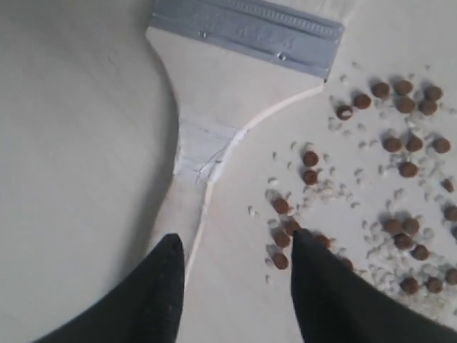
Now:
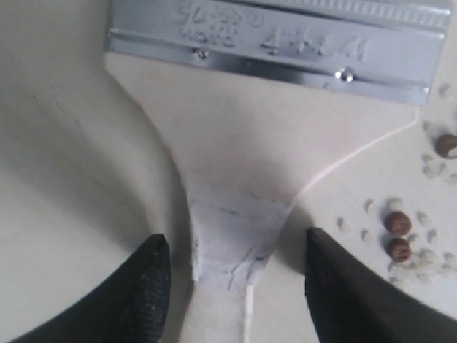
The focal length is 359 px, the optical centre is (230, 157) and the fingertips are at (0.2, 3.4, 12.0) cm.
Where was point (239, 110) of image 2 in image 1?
[220, 68]
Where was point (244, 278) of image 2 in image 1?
[206, 175]
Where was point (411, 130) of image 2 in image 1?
[320, 97]
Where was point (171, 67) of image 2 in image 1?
[183, 38]
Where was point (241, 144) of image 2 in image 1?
[217, 89]
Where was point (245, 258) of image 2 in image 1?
[209, 161]
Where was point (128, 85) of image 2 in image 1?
[156, 46]
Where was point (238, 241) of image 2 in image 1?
[206, 150]
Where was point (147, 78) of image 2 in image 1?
[168, 43]
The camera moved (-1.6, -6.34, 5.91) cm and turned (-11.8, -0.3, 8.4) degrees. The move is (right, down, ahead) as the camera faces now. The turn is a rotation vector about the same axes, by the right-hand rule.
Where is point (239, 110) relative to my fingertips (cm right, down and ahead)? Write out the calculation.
In image 1: (220, 68)
Lens distortion: small
Corrected for the turn = (220, 68) rotated by (11.8, 0.3, -8.4) degrees = (202, -13)
Shift in y = -13 - 110 = -123 px
Pixels from centre = -13 - 157 = -170 px
Depth = (focal length * move down - pixels from centre * move ahead) / shift = (359 * (-6.34) - (-170) * 5.91) / (-123) = (-2276.06 - (-1004.7)) / (-123) = -1271.36 / (-123) = 10.3 cm
Right of the camera = (x - centre x) * depth / focal length = (239 - 230) * 10.3 / 359 = 0.3 cm
Down from the camera = (y - centre y) * depth / focal length = (110 - 157) * 10.3 / 359 = -1.3 cm
Offset = (right, down, depth) - fingertips = (0.3, -1.3, 10.3) - (0.2, 3.4, 12.0) = (0.1, -4.7, -1.7) cm
Would closing now pinch that exact spot? no
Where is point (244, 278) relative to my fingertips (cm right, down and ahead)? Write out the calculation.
In image 1: (206, 175)
Lens distortion: small
Corrected for the turn = (206, 175) rotated by (11.8, 0.3, -8.4) degrees = (205, 104)
Shift in y = 104 - 278 = -174 px
Pixels from centre = 104 - 157 = -53 px
Depth = (focal length * move down - pixels from centre * move ahead) / shift = (359 * (-6.34) - (-53) * 5.91) / (-174) = (-2276.06 - (-313.23)) / (-174) = -1962.83 / (-174) = 11.3 cm
Right of the camera = (x - centre x) * depth / focal length = (244 - 230) * 11.3 / 359 = 0.4 cm
Down from the camera = (y - centre y) * depth / focal length = (278 - 157) * 11.3 / 359 = 3.8 cm
Offset = (right, down, depth) - fingertips = (0.4, 3.8, 11.3) - (0.2, 3.4, 12.0) = (0.2, 0.4, -0.7) cm
Would closing now pinch that exact spot? yes
